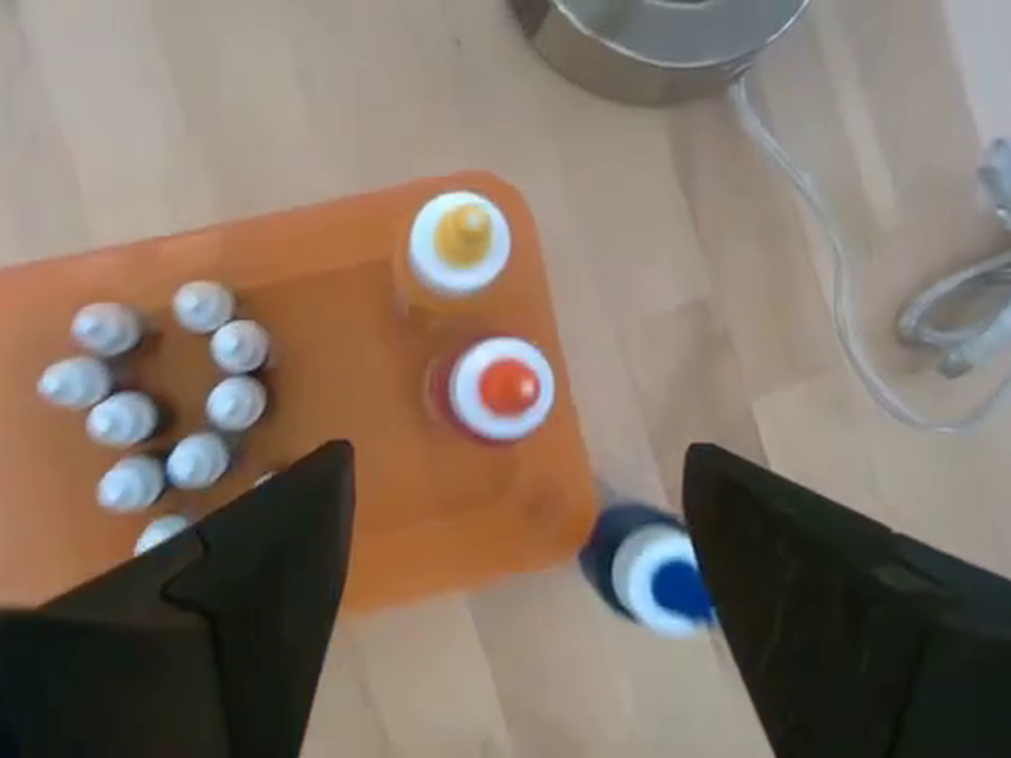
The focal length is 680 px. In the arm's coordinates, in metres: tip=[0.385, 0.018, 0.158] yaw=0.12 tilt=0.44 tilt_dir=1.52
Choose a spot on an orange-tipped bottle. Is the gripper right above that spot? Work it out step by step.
Orange-tipped bottle: pixel (502, 390)
Spot straight below the gripper: (449, 457)
Gap right in the picture ≈ 0.006 m
Gap up in the picture ≈ 0.020 m
Picture right, in the arm's axes = (cos(yaw), sin(yaw)) = (cos(0.12), sin(0.12)) = (0.993, 0.120)
Picture up, in the arm's axes = (-sin(yaw), cos(yaw)) = (-0.120, 0.993)
Move = gap right × picture right + gap up × picture up = 0.006 × (0.993, 0.120) + 0.020 × (-0.120, 0.993) = (0.004, 0.021) m
New position = tip + move = (0.385, 0.018) + (0.004, 0.021) = (0.389, 0.039) m
Length of the move = √(0.004² + 0.021²) = 0.021 m
Lined up (within 0.02 m)? 0.021 ≥ 0.02, so no
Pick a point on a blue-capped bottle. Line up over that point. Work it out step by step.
Blue-capped bottle: pixel (651, 573)
Spot straight below the gripper: (449, 457)
Gap right in the picture ≈ 0.050 m
Gap up in the picture ≈ -0.029 m
Picture right, in the arm's axes = (cos(yaw), sin(yaw)) = (cos(0.12), sin(0.12)) = (0.993, 0.120)
Picture up, in the arm's axes = (-sin(yaw), cos(yaw)) = (-0.120, 0.993)
Move = gap right × picture right + gap up × picture up = 0.050 × (0.993, 0.120) + (-0.029) × (-0.120, 0.993) = (0.053, -0.023) m
New position = tip + move = (0.385, 0.018) + (0.053, -0.023) = (0.438, -0.005) m
Length of the move = √(0.053² + (-0.023)²) = 0.058 m
Lined up to begin with (within 0.02 m)? 0.058 ≥ 0.02, so no
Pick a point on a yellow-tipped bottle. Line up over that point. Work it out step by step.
Yellow-tipped bottle: pixel (458, 238)
Spot straight below the gripper: (449, 457)
Gap right in the picture ≈ -0.005 m
Gap up in the picture ≈ 0.060 m
Picture right, in the arm's axes = (cos(yaw), sin(yaw)) = (cos(0.12), sin(0.12)) = (0.993, 0.120)
Picture up, in the arm's axes = (-sin(yaw), cos(yaw)) = (-0.120, 0.993)
Move = gap right × picture right + gap up × picture up = -0.005 × (0.993, 0.120) + 0.060 × (-0.120, 0.993) = (-0.012, 0.059) m
New position = tip + move = (0.385, 0.018) + (-0.012, 0.059) = (0.373, 0.077) m
Length of the move = √((-0.012)² + 0.059²) = 0.060 m
Lined up to begin with (within 0.02 m)? 0.060 ≥ 0.02, so no
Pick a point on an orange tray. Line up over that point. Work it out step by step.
Orange tray: pixel (289, 441)
Spot straight below the gripper: (449, 457)
Gap right in the picture ≈ -0.064 m
Gap up in the picture ≈ 0.007 m
Picture right, in the arm's axes = (cos(yaw), sin(yaw)) = (cos(0.12), sin(0.12)) = (0.993, 0.120)
Picture up, in the arm's axes = (-sin(yaw), cos(yaw)) = (-0.120, 0.993)
Move = gap right × picture right + gap up × picture up = -0.064 × (0.993, 0.120) + 0.007 × (-0.120, 0.993) = (-0.064, -0.001) m
New position = tip + move = (0.385, 0.018) + (-0.064, -0.001) = (0.321, 0.017) m
Length of the move = √((-0.064)² + (-0.001)²) = 0.064 m
Lined up to begin with (within 0.02 m)? 0.064 ≥ 0.02, so no
